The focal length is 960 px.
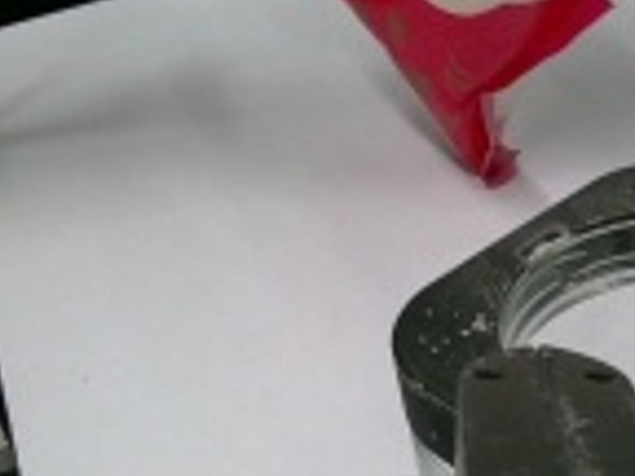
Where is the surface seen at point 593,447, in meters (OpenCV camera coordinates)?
(0.025, 0.019, 0.083)

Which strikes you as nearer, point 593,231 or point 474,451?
point 474,451

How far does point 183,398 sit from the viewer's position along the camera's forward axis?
27.1cm

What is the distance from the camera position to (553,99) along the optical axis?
373 mm

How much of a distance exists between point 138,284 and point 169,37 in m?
0.213

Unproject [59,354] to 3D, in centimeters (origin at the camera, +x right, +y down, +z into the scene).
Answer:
(-7.7, 3.6, 30.1)

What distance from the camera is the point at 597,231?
0.159m

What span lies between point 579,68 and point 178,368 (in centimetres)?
21.0

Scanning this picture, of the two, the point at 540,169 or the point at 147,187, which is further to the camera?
the point at 147,187

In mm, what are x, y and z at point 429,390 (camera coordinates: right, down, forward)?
(14, 19, 118)

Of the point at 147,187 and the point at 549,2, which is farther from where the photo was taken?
the point at 147,187

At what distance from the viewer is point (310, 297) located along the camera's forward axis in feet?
0.979

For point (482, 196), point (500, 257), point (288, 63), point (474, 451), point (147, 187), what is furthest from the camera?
point (288, 63)

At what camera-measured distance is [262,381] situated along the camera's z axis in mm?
271

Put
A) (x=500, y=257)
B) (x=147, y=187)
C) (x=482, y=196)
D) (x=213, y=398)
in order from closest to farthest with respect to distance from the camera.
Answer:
(x=500, y=257)
(x=213, y=398)
(x=482, y=196)
(x=147, y=187)

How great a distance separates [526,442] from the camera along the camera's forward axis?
8.4cm

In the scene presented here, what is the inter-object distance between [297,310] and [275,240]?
0.041 metres

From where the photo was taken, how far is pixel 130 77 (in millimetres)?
470

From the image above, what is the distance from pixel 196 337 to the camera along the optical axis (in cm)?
29.4

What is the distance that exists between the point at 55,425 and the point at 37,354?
36 mm

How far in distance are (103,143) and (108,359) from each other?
0.146 m

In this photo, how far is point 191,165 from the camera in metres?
0.384

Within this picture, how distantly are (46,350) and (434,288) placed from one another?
0.184 meters
